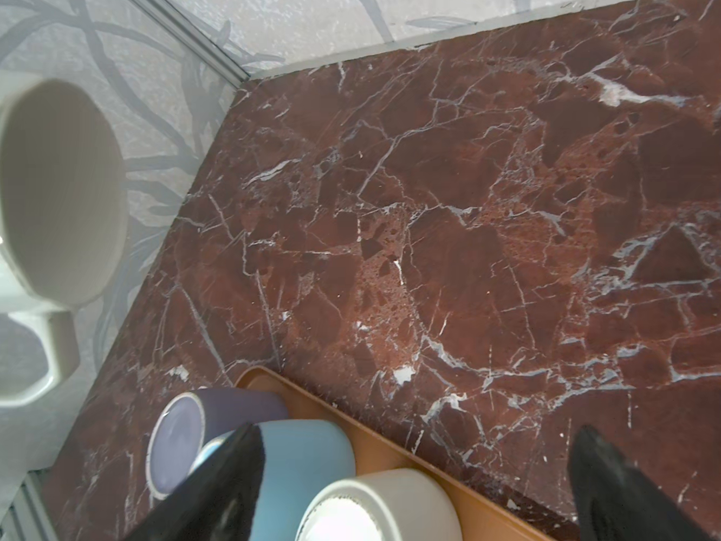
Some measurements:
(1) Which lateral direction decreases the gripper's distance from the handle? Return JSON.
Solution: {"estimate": "left"}
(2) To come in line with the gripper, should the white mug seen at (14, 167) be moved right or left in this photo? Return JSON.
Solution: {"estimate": "right"}
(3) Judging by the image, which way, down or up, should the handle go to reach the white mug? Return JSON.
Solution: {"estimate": "up"}
